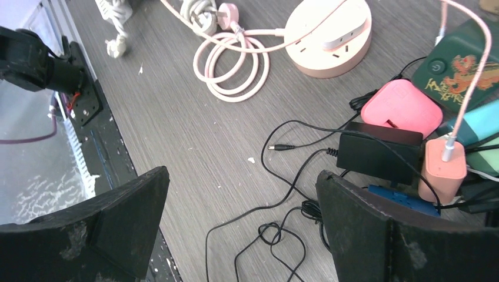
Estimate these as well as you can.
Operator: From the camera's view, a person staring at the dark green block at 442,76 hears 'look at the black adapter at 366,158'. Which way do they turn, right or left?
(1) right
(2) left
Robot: (2) left
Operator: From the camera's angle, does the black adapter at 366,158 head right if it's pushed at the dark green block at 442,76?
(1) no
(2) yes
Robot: (2) yes
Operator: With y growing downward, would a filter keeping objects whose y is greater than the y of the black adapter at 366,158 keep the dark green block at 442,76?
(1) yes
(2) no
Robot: (2) no
